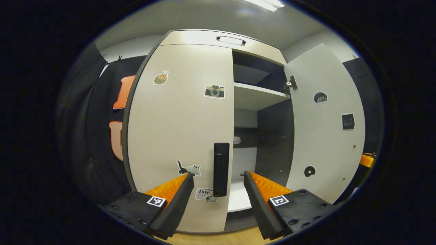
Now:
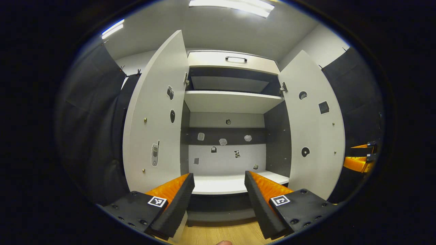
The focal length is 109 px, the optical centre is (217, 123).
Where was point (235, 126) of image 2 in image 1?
hidden
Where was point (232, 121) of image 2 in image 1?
hidden
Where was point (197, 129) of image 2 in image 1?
hidden
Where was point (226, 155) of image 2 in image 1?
hidden
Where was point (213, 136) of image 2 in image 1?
hidden
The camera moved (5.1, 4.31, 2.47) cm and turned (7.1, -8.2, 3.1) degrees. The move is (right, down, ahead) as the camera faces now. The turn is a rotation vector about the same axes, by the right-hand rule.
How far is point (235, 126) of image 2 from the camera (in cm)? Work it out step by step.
Match in image 1: hidden, so can't triangulate
Depth ≈ 42.1 cm
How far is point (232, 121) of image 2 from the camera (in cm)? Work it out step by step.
Match in image 1: hidden, so can't triangulate
Depth ≈ 42.2 cm
